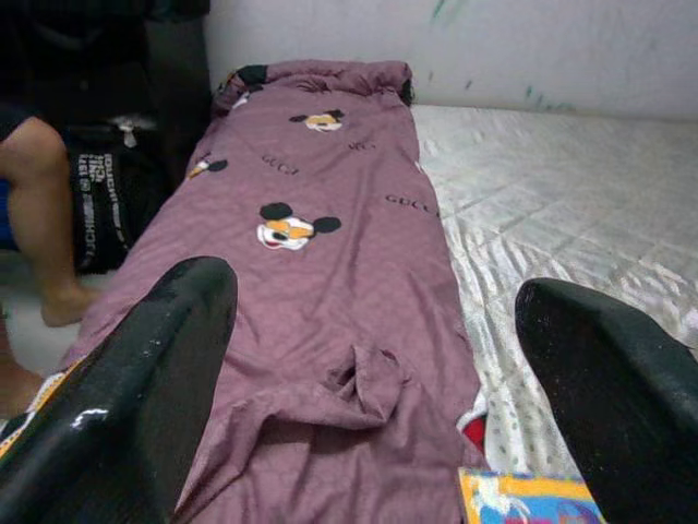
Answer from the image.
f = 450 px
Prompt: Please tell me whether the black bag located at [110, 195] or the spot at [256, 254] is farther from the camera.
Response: The black bag located at [110, 195]

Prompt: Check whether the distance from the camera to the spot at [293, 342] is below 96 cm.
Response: Yes

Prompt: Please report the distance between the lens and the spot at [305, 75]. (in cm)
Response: ~123.4 cm

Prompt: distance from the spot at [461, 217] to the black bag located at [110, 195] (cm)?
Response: ~85.8 cm

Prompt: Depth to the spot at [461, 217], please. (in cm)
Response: ~80.0 cm

